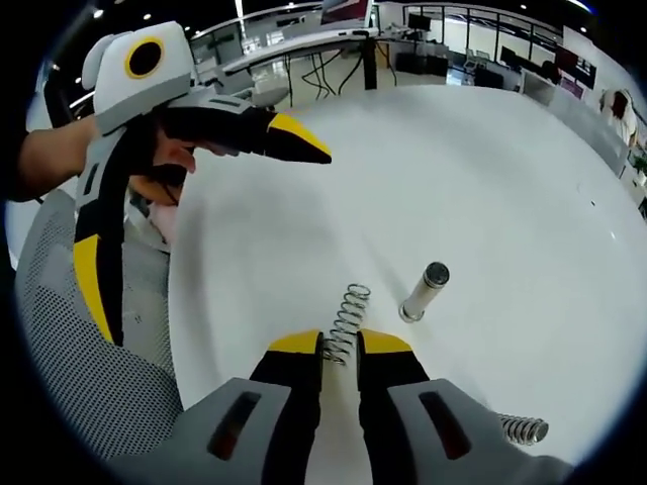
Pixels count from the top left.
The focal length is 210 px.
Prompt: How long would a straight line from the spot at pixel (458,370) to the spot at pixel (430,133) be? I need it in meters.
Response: Looks like 0.290 m.

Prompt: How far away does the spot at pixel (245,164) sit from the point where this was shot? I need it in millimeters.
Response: I'd say 262 mm.

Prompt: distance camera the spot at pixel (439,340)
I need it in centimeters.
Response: It's 11.3 cm away.

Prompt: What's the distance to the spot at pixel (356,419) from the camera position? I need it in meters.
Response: Maybe 0.092 m.

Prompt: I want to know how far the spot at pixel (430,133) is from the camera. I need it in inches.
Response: Around 10.2 in.

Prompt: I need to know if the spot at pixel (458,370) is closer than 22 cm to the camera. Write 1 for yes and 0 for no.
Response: 1

